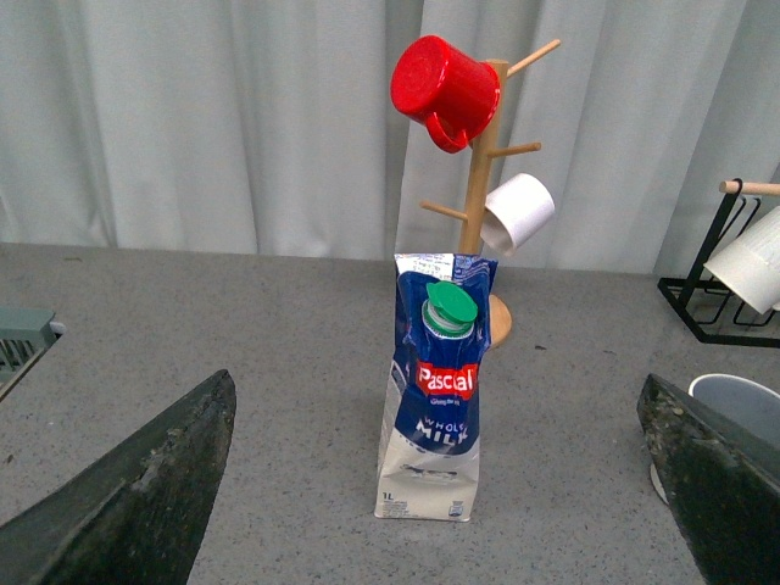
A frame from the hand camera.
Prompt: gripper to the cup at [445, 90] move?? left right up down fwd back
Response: Right by 1 inch / up by 1 inch / forward by 13 inches.

